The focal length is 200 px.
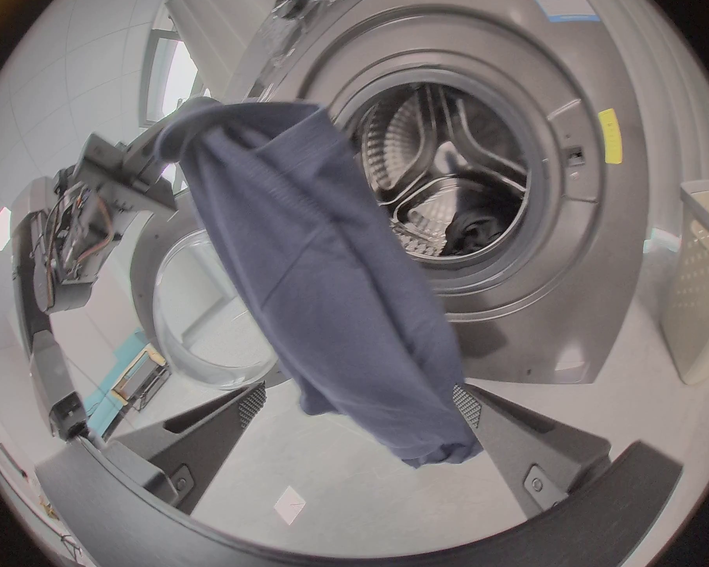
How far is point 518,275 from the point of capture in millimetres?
237

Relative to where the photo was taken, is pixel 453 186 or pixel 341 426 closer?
pixel 453 186

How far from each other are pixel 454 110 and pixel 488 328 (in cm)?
46.5

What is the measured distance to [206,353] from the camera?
35.9 cm

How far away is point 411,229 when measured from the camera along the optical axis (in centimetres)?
60.7

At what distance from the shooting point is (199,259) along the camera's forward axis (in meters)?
0.296

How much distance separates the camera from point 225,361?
0.378m

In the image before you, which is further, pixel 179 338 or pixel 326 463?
pixel 326 463

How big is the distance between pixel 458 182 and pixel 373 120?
285mm

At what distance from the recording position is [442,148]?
0.404 m

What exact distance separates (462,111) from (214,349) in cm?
74.5

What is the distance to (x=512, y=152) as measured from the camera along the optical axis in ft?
1.069

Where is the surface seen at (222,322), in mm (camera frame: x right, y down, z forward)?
(-258, 76, 351)

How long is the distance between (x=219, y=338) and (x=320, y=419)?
1.371ft

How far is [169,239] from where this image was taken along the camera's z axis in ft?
0.913

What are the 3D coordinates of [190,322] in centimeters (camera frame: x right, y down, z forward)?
(-32.4, 7.8, 32.8)

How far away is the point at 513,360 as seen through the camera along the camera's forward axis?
1.071ft

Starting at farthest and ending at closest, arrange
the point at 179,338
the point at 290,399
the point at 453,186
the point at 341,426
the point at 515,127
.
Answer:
the point at 290,399
the point at 341,426
the point at 453,186
the point at 179,338
the point at 515,127

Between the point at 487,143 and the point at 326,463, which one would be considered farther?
the point at 326,463

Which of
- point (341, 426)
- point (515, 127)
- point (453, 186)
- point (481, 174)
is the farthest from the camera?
point (341, 426)

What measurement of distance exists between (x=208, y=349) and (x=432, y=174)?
0.672 m

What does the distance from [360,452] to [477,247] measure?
0.549 m

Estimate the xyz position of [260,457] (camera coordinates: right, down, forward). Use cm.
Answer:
(-31.9, 59.4, 51.6)
